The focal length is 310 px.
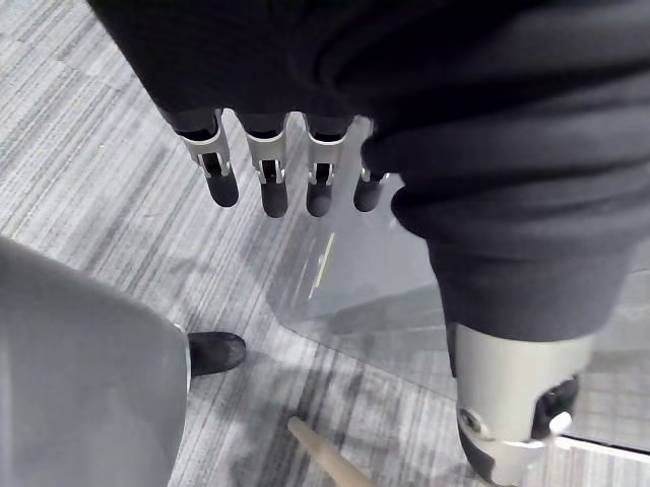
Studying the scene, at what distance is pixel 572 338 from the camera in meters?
0.073

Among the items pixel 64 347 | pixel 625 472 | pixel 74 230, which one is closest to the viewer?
pixel 64 347

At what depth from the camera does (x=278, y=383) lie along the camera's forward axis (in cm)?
53.8

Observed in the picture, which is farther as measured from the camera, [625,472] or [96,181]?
[625,472]

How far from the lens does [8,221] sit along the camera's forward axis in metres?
0.478

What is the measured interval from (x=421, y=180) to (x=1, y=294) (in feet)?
0.448

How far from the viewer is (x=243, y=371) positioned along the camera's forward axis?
525 mm

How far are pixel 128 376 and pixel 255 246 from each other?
0.459m

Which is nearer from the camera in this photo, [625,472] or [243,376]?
[243,376]

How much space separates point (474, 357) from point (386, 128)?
6.9cm

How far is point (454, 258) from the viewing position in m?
0.071

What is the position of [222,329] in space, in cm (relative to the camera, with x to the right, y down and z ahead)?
(-19.0, 13.2, 53.1)

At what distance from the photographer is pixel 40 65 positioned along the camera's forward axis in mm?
549

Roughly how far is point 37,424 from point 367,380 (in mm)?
551

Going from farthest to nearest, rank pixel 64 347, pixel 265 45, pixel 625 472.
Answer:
pixel 625 472 → pixel 64 347 → pixel 265 45

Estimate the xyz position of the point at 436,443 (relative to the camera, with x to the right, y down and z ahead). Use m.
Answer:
(0.203, 0.375, 0.604)

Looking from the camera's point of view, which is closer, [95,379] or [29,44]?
[95,379]

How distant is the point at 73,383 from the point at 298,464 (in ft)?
1.665

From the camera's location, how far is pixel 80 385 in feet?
0.381

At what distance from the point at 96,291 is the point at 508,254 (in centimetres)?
16.4

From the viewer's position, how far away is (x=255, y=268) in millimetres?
575

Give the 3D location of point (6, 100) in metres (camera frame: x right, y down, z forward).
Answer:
(-0.563, -0.264, 0.518)

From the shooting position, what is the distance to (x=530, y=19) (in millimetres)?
40
